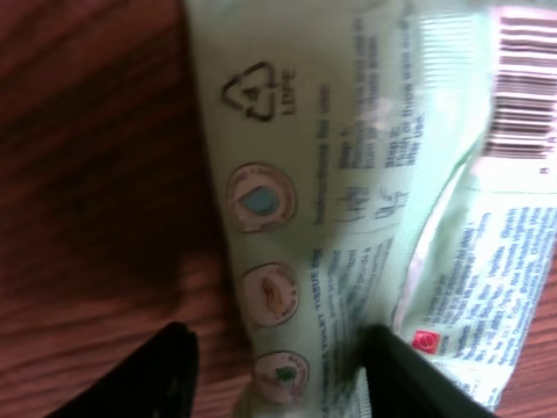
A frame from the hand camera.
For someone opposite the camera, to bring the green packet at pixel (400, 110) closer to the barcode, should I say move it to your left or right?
Left.

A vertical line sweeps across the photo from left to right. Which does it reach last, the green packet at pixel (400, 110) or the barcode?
The barcode.

